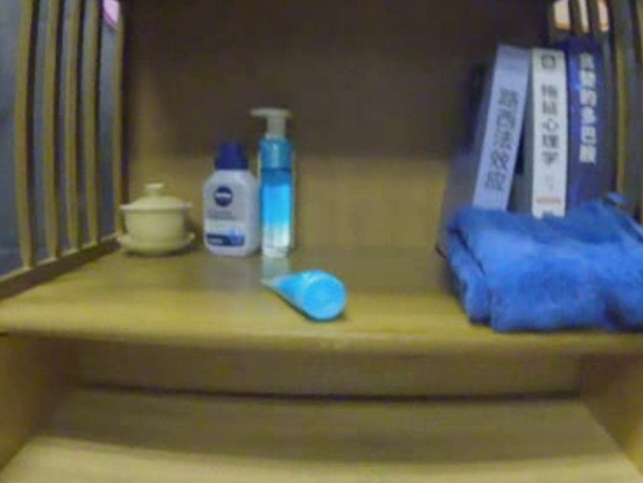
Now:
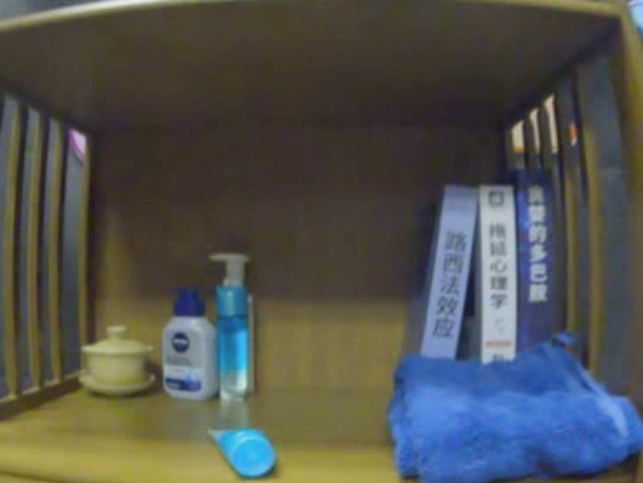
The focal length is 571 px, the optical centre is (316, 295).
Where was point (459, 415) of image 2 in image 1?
[531, 257]
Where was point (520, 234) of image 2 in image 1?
[571, 96]
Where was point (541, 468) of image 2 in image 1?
[608, 316]
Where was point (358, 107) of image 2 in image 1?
out of view
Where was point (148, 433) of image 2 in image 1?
[198, 286]
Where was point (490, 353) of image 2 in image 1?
[541, 208]
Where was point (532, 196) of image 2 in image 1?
[583, 62]
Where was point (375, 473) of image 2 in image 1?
[443, 318]
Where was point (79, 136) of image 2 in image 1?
[113, 4]
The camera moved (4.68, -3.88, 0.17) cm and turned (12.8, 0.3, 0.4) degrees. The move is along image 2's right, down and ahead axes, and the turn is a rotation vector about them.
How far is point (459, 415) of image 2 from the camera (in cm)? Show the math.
In image 1: (531, 257)
Lens distortion: too large to triangulate
Estimated depth ≈ 36.1 cm
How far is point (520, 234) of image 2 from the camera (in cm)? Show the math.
In image 1: (571, 96)
Lens distortion: too large to triangulate
Estimated depth ≈ 52.3 cm
